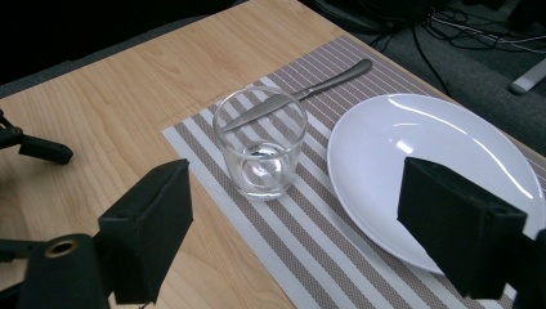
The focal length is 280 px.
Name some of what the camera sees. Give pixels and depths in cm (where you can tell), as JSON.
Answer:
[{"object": "mat", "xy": [322, 251], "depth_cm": 24.5}, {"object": "white plate", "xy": [444, 148], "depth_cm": 30.3}, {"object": "glass", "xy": [260, 149]}, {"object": "knife", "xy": [303, 93], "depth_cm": 34.6}]

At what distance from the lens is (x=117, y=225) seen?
6.0 centimetres

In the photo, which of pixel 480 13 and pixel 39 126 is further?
pixel 480 13

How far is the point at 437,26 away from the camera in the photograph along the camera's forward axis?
1620mm

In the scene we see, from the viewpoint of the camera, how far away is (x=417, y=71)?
4.605 feet

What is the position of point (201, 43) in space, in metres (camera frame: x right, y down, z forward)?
(-0.103, -0.161, 0.405)

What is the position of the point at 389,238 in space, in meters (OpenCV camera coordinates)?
(0.101, 0.073, 0.240)

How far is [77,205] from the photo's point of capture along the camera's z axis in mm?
265

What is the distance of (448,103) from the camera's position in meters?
0.321

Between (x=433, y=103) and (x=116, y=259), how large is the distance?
13.82 inches

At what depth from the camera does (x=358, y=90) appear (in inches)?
14.05

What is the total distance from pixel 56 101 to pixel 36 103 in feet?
0.072

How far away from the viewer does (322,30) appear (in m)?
0.428

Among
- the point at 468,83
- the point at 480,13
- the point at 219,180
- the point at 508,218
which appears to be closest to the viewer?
the point at 508,218

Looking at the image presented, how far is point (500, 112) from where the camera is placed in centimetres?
125.3

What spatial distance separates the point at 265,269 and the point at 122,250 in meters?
0.192

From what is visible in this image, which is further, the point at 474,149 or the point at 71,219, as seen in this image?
the point at 474,149

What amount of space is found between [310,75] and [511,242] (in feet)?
1.090
